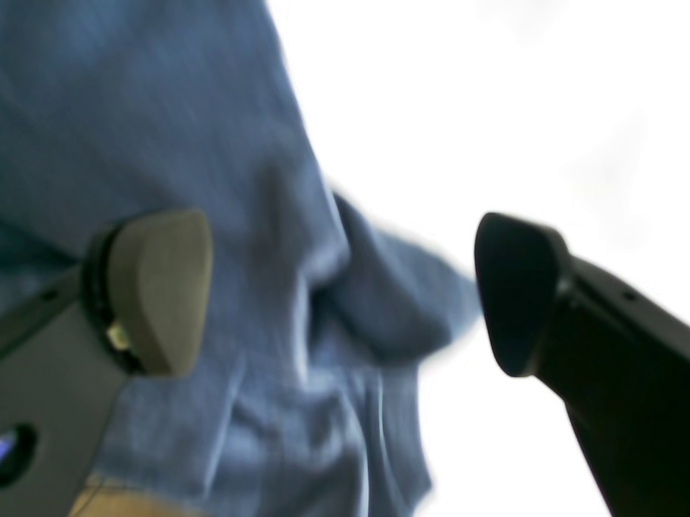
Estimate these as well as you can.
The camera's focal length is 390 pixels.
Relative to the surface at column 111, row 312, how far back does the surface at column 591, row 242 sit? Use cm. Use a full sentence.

The range offset of the surface at column 591, row 242 beyond the surface at column 111, row 312 is 14.6cm.

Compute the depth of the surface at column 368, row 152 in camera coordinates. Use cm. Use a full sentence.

From the viewpoint of this photo, the surface at column 368, row 152 is 21.0cm away.

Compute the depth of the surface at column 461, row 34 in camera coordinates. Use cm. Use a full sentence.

The estimated depth of the surface at column 461, row 34 from the camera is 20.5cm.

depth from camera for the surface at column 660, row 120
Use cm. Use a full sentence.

The picture puts the surface at column 660, row 120 at a depth of 20.6cm.

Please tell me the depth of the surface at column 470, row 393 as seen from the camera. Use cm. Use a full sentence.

The surface at column 470, row 393 appears at a camera distance of 22.1cm.

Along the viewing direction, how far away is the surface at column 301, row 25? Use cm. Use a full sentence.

Seen from the camera, the surface at column 301, row 25 lies at a depth of 20.3cm.

